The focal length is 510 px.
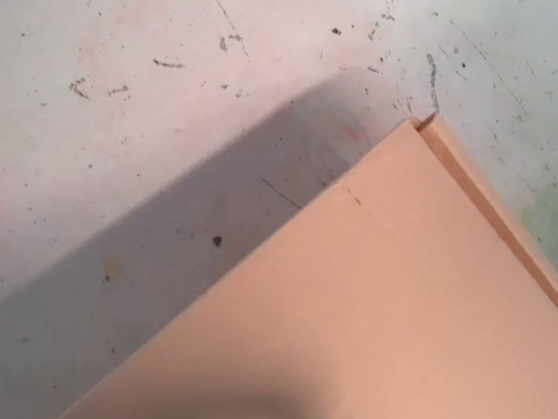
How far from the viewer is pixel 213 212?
166mm

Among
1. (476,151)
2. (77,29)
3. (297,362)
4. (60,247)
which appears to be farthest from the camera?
(476,151)

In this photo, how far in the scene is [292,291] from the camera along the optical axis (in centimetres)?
12.3

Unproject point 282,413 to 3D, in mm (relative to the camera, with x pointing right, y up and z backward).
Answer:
(0, -42, -114)

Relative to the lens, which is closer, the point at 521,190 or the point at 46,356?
the point at 46,356

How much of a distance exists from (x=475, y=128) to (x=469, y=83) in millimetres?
20

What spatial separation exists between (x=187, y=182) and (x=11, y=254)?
2.19 inches

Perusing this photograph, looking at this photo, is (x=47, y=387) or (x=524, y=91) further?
(x=524, y=91)

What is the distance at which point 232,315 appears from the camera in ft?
0.384

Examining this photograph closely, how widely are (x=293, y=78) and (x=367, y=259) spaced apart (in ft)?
0.275

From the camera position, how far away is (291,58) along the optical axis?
7.63 inches

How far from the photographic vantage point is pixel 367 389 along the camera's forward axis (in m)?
0.123

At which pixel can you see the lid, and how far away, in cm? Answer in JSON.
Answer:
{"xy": [331, 347], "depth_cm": 12.3}

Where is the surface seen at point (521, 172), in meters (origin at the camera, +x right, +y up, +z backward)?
(0.100, 0.014, -0.218)

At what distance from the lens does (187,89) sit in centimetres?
17.5

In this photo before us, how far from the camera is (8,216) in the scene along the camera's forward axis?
14.5cm

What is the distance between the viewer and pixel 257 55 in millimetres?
189

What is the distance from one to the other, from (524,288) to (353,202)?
56 millimetres
